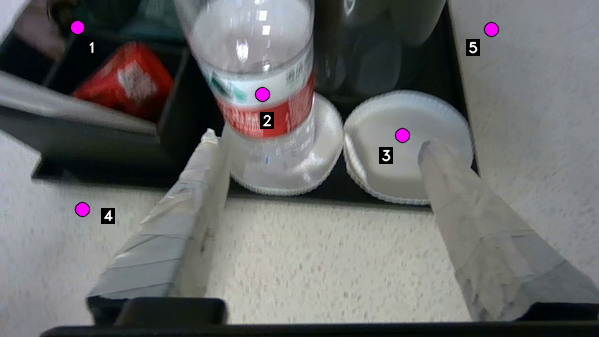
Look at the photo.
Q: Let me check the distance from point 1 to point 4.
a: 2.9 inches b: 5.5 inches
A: b
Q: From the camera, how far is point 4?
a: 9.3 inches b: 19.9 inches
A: a
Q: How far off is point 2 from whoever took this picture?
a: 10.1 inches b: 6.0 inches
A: b
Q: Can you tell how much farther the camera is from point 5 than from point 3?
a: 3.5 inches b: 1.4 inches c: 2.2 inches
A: c
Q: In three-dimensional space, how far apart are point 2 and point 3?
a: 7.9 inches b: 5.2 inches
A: b
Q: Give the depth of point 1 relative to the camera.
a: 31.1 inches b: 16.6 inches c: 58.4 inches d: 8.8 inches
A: d
